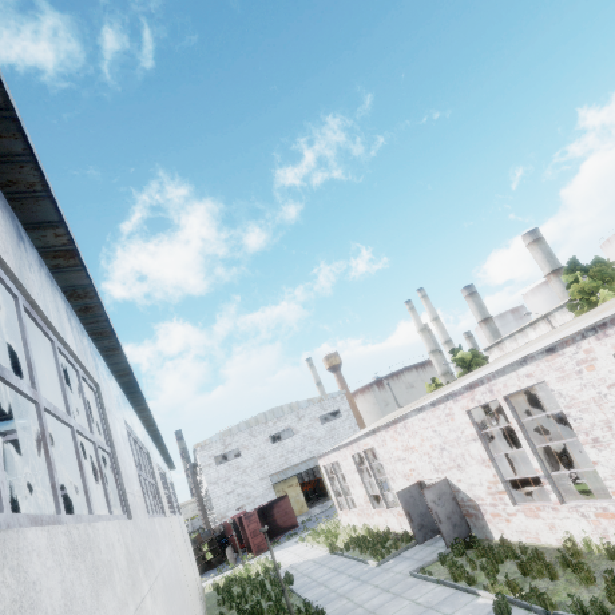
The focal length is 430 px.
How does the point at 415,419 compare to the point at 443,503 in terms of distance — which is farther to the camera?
the point at 415,419

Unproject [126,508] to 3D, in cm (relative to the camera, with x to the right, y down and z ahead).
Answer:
(-265, 297, 626)

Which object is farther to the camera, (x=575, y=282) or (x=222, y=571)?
(x=222, y=571)

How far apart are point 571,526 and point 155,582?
10.5 m

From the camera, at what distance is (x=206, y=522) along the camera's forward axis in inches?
1929

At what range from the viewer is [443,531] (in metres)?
15.1

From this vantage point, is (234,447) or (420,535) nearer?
(420,535)

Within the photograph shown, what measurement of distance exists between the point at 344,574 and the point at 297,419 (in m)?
32.7

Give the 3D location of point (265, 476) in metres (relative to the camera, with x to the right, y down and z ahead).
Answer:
(-4.59, 18.83, 46.78)

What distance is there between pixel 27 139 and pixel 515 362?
38.0 ft

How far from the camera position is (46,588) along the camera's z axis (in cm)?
236

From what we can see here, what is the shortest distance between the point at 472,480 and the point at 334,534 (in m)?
15.7

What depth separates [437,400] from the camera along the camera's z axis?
1527cm

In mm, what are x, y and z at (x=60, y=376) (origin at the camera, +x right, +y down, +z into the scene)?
(-2667, 763, 4705)

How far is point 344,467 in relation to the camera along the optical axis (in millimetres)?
26006

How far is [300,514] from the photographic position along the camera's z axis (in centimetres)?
4509

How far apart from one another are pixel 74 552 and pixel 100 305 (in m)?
4.21

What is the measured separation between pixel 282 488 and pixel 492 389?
1528 inches

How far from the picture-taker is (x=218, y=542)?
124 feet

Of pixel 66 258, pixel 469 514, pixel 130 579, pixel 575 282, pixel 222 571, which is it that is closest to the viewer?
pixel 130 579

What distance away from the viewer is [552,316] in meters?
48.7

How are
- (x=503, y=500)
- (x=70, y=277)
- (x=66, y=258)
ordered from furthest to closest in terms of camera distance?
(x=503, y=500) > (x=70, y=277) > (x=66, y=258)

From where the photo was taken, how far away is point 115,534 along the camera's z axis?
15.4ft
